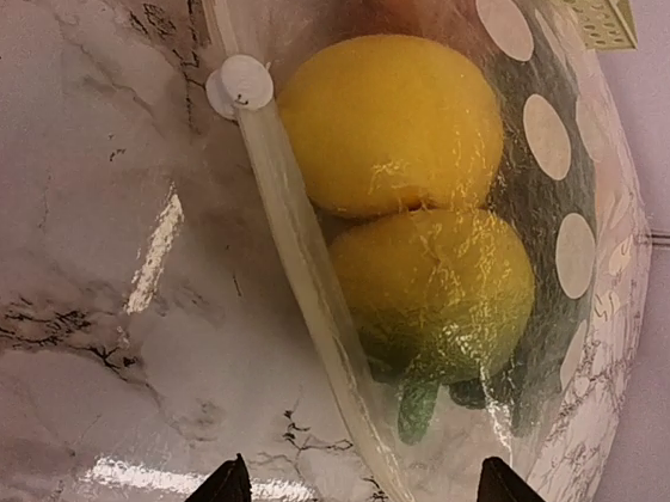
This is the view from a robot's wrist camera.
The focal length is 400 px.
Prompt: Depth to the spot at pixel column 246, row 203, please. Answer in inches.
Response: 5.3

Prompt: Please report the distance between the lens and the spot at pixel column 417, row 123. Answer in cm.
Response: 10.4

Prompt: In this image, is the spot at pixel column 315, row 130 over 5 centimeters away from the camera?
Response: yes

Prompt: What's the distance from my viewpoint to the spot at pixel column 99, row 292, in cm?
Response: 10.5

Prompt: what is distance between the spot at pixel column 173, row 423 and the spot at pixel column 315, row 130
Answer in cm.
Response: 10.2

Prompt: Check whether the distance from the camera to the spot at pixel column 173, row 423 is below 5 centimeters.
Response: no

